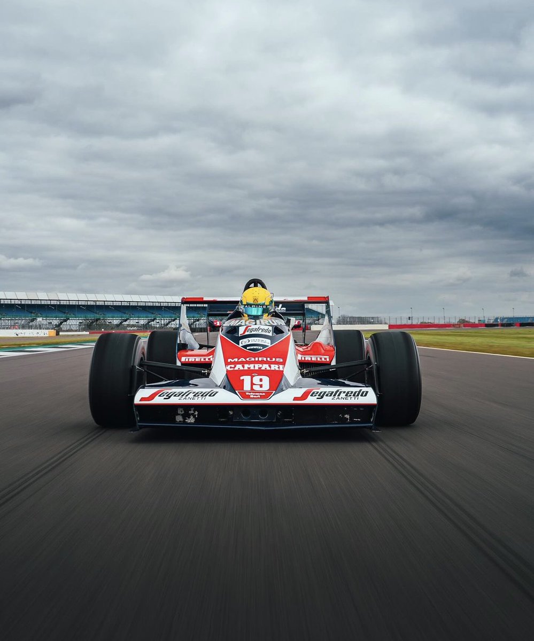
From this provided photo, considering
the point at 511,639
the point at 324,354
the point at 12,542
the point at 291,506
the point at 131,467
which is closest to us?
the point at 511,639

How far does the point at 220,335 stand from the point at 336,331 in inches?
109

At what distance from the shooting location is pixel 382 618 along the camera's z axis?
2125 millimetres

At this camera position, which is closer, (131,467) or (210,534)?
(210,534)

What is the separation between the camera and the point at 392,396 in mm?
6012

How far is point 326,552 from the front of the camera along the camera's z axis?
2758mm

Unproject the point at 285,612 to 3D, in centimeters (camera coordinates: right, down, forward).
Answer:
(6, 103, 217)

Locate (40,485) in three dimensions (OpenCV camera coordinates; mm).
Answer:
(-1458, 1063, 3980)

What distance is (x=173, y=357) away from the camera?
8.58 metres

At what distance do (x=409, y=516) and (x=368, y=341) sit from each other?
12.3 ft

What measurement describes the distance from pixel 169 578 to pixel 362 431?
3.79 meters

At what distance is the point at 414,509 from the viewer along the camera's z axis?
3420mm

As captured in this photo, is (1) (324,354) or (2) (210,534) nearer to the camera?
(2) (210,534)

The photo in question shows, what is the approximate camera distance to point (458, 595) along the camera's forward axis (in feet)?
7.59

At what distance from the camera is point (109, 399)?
5.96 meters

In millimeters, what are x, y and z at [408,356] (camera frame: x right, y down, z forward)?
(1398, 351, 6094)

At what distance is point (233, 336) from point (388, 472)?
2.69m

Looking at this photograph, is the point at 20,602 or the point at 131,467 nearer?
the point at 20,602

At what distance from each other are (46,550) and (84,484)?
3.94 feet

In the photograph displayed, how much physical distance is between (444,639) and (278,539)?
1.07 metres

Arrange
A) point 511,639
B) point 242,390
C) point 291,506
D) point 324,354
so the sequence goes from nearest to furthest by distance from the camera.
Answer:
point 511,639 < point 291,506 < point 242,390 < point 324,354

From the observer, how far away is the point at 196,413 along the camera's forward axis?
558 cm

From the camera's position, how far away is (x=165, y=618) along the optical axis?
213cm
